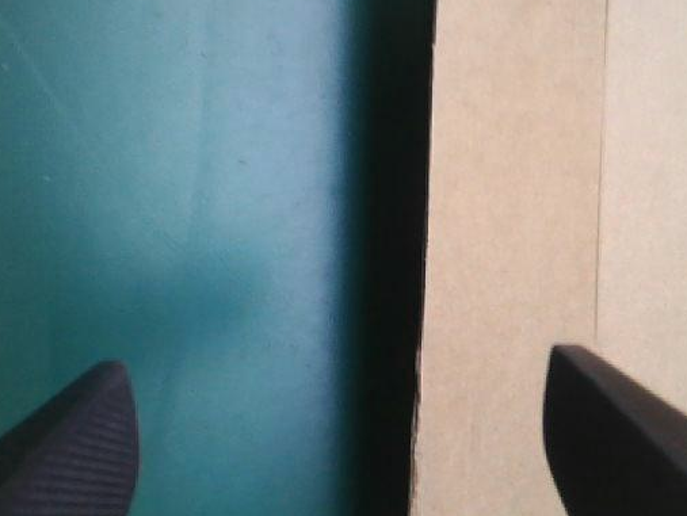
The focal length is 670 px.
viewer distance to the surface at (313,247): 22.1 centimeters
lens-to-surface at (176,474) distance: 20.8 centimeters
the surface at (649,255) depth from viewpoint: 27.6 centimeters
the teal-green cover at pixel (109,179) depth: 19.6 centimeters
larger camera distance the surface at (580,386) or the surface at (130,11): the surface at (130,11)
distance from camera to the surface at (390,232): 23.2 centimeters
